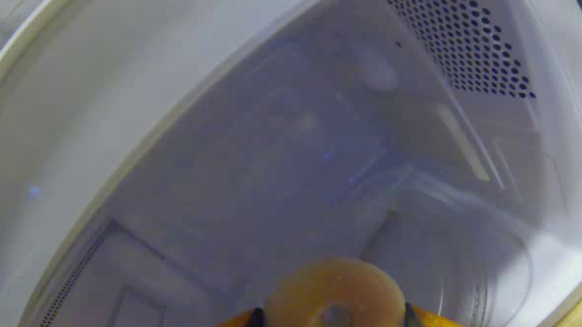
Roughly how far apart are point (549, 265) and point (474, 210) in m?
0.07

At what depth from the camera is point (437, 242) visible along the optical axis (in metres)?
0.18

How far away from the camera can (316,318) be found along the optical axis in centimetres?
11.4

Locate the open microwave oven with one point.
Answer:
(578, 145)

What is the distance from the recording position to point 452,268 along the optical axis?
15.8 centimetres

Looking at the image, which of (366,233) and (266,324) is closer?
(266,324)

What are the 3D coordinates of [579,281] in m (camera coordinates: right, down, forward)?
(0.139, 0.063, 0.093)

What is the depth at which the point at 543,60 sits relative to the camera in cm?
6.8

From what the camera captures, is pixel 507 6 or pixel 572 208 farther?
pixel 572 208

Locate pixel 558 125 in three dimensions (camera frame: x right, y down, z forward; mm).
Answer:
(95, -18, 81)

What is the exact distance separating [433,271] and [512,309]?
6.0cm

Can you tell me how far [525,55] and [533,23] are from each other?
1.5 centimetres

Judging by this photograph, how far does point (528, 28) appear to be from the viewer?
0.211ft

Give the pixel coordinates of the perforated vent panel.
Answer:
(460,32)

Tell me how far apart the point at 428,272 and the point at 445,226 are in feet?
0.13

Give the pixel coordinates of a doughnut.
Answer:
[333, 326]

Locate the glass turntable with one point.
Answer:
(480, 282)

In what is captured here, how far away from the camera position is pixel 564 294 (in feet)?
0.31

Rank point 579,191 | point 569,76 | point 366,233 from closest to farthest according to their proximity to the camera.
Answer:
1. point 569,76
2. point 579,191
3. point 366,233

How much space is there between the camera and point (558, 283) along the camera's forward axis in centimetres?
10.1

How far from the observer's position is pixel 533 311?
0.10 metres
